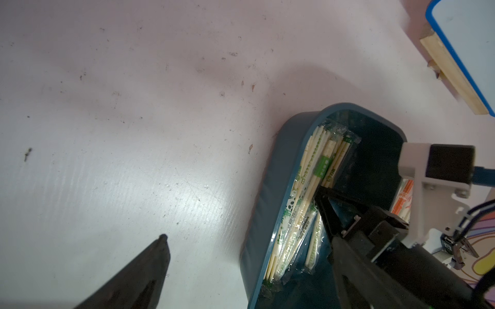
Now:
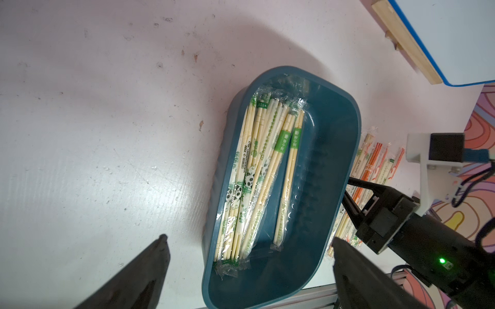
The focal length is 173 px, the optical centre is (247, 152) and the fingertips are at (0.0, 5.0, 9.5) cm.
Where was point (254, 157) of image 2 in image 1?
[297, 181]
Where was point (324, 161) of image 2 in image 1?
[363, 189]
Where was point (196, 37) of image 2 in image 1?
[255, 69]
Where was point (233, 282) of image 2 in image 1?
[266, 302]
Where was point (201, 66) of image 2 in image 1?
[257, 95]
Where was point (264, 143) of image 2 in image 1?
[306, 168]
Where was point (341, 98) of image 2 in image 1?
[389, 130]
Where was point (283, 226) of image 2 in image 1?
[316, 249]
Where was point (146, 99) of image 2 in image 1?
[207, 124]
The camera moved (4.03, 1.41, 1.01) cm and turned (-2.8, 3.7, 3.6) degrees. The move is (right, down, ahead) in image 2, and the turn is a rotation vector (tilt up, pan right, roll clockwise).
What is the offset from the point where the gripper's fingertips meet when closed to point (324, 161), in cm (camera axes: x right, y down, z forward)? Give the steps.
In image 1: (363, 189)
Lens distortion: small
With the camera's turn undone = (363, 189) rotated by (2.8, -3.7, -3.6) degrees = (348, 172)
Parallax in x = 348 - 324 = 24 px
Pixels from centre = 348 - 247 = 101 px
Depth = (focal length × move right - pixels from centre × move ahead) / parallax = (173 × 4.03 - 101 × 1.01) / 24 = (697.19 - 102.01) / 24 = 595.18 / 24 = 24.8 cm
Right of the camera = (x - centre x) × depth / focal length = (324 - 247) × 24.8 / 173 = 11.0 cm
Down from the camera = (y - centre y) × depth / focal length = (161 - 152) × 24.8 / 173 = 1.3 cm
Offset = (right, down, depth) - fingertips = (11.0, 1.3, 24.8) - (0.0, 5.0, 9.5) = (11.0, -3.7, 15.3) cm
Between the fingers? no
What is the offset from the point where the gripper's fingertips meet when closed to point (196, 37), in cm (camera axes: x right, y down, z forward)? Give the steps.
In image 1: (255, 69)
Lens distortion: small
With the camera's turn undone = (255, 69) rotated by (2.8, -3.7, -3.6) degrees = (238, 58)
Parallax in x = 238 - 196 = 42 px
Pixels from centre = 238 - 247 = -9 px
Depth = (focal length × move right - pixels from centre × move ahead) / parallax = (173 × 4.03 - (-9) × 1.01) / 42 = (697.19 - (-9.09)) / 42 = 706.28 / 42 = 16.8 cm
Right of the camera ≈ -5.0 cm
Down from the camera ≈ -10.4 cm
Offset = (right, down, depth) - fingertips = (-5.0, -10.4, 16.8) - (0.0, 5.0, 9.5) = (-5.0, -15.4, 7.3) cm
Between the fingers? no
